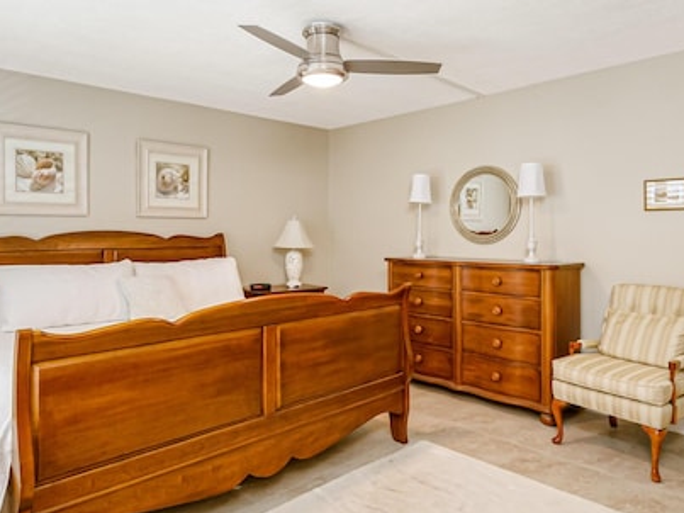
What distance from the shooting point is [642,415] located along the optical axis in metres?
2.91

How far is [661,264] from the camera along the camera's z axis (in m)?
3.53

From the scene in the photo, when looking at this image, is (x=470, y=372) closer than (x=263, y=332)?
No

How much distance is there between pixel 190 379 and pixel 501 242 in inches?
115

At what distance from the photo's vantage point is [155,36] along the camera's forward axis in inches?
120

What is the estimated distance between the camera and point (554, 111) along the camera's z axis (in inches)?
157

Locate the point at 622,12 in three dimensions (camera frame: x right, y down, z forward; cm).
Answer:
(147, -128, 273)

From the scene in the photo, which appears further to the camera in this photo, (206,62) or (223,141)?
(223,141)

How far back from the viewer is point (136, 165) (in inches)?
171

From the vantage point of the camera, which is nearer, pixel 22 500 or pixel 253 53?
pixel 22 500

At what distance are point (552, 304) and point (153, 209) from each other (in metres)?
3.20

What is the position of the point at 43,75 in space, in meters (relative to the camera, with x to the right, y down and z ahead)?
(-2.19, -1.33, 3.81)

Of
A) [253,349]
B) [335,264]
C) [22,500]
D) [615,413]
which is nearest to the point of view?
[22,500]

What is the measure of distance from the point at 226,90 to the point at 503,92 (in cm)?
225

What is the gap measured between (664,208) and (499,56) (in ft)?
4.80

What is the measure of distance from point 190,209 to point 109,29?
196 cm

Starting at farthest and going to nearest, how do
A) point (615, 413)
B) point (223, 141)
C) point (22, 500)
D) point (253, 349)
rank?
point (223, 141) > point (615, 413) > point (253, 349) > point (22, 500)

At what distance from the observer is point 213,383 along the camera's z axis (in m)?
2.40

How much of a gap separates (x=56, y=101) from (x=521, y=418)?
4.09 m

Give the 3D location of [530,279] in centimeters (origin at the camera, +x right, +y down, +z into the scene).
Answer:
(130, 15, 368)

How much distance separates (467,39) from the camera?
10.2 ft

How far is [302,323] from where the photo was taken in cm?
278

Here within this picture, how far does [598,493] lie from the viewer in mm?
2718
